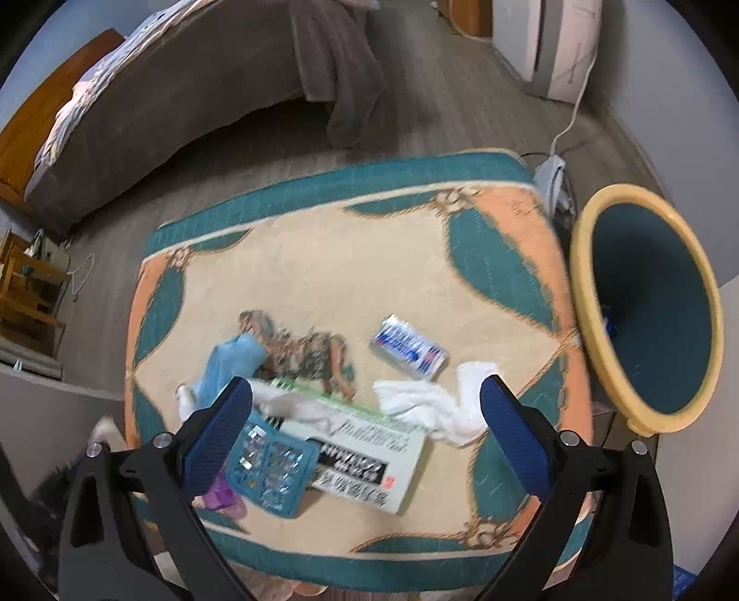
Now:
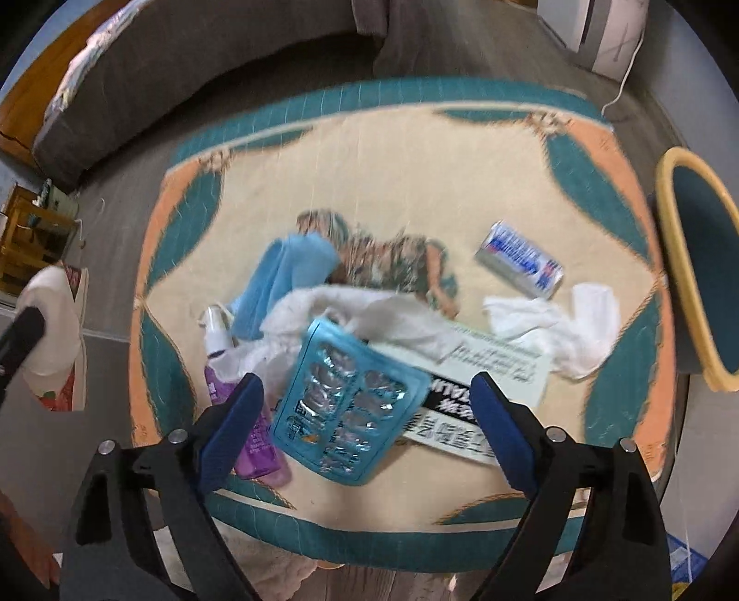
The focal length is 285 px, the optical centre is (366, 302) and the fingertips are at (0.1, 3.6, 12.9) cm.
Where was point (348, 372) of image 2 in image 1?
[263, 442]
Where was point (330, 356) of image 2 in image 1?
[251, 431]
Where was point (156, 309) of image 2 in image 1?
[143, 380]
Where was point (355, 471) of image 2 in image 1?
[285, 508]
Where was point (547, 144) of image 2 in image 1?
[449, 225]
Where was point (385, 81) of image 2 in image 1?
[306, 180]
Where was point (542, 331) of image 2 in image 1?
[424, 408]
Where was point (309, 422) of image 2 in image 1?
[248, 472]
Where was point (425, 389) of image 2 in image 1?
[316, 455]
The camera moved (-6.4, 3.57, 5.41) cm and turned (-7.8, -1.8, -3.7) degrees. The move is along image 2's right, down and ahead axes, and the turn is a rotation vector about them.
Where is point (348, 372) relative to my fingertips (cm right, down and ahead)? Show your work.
Same point in image 1: (263, 442)
Lens distortion: too large to triangulate
Depth by eye: about 13.6 cm
Right of the camera = (x - centre x) * depth / focal length = (348 - 366) * 13.6 / 285 = -0.9 cm
Down from the camera = (y - centre y) * depth / focal length = (372 - 302) * 13.6 / 285 = 3.3 cm
From the fingertips = (right, down, depth) - fingertips = (-0.9, 3.3, 13.6) - (0.1, 3.6, 12.9) = (-1.0, -0.3, 0.7) cm
Between the fingers? maybe
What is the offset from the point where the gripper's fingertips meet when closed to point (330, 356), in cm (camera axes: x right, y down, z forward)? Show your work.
Same point in image 1: (251, 431)
Lens distortion: too large to triangulate
Depth by eye: about 13.6 cm
Right of the camera = (x - centre x) * depth / focal length = (330 - 366) * 13.6 / 285 = -1.7 cm
Down from the camera = (y - centre y) * depth / focal length = (356 - 302) * 13.6 / 285 = 2.6 cm
From the fingertips = (right, down, depth) - fingertips = (-1.7, 2.6, 13.6) - (0.1, 3.6, 12.9) = (-1.8, -1.0, 0.7) cm
Between the fingers? maybe
